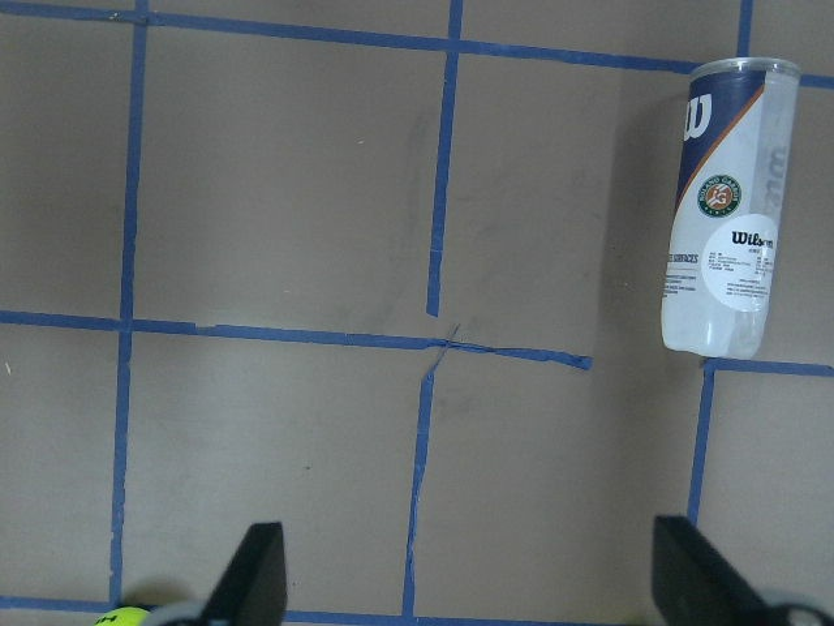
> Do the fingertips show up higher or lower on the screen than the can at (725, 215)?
Lower.
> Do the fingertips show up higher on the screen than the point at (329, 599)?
Yes.
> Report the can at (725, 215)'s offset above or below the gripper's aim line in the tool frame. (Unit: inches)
Up 3.9 in.
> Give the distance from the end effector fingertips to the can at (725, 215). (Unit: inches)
14.4 in.
